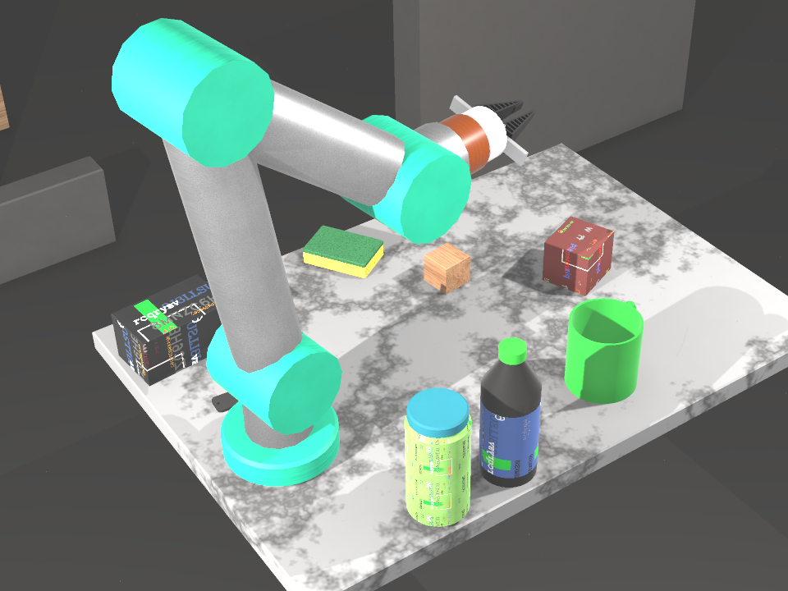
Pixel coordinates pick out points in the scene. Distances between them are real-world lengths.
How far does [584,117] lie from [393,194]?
232.3cm

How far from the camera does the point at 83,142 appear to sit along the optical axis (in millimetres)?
3827

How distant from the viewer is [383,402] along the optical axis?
1.675 m

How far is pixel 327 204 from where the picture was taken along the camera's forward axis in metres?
3.565

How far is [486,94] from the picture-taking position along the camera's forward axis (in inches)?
134.72

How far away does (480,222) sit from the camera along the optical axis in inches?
77.34

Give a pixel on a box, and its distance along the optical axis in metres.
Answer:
(578, 255), 1.796 metres

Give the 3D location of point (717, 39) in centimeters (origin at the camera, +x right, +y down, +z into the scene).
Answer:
(98.3, -77.6, 421.6)

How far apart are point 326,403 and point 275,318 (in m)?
0.146

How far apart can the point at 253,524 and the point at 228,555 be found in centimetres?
116.0

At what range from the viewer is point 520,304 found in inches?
71.59

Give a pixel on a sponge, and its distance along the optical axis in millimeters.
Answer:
(343, 251), 1875 millimeters

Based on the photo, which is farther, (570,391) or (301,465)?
(570,391)

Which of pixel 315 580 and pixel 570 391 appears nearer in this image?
pixel 315 580

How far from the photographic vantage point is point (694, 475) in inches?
109.69

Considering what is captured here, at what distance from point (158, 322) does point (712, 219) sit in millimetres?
2101

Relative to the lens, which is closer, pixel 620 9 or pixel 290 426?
pixel 290 426

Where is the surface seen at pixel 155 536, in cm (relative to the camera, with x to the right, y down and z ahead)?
(-46.2, 46.6, 268.8)

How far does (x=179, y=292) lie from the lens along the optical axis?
1.741 meters
